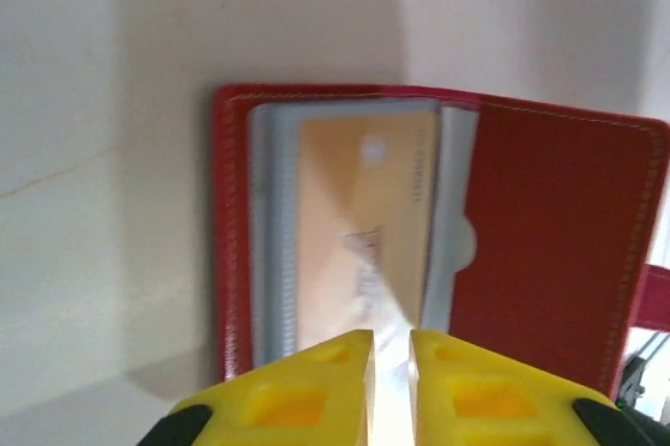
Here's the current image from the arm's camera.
Prompt: Check the distance from my fingertips to the gold-orange credit card at (x=361, y=203).
Response: 5.1cm

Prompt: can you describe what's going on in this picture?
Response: a red card holder with stitched edges is lying open on a pale surface, with a gold-orange card showing in its clear sleeves. two yellow gripper fingers reach in from the bottom of the view, and there's a bright patch of light across part of the card.

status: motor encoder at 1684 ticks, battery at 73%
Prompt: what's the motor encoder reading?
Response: the motor encoder is at 1684 ticks.

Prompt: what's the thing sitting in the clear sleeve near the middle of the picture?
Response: a gold-orange bank card

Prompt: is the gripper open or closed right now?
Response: nearly closed, just a small gap

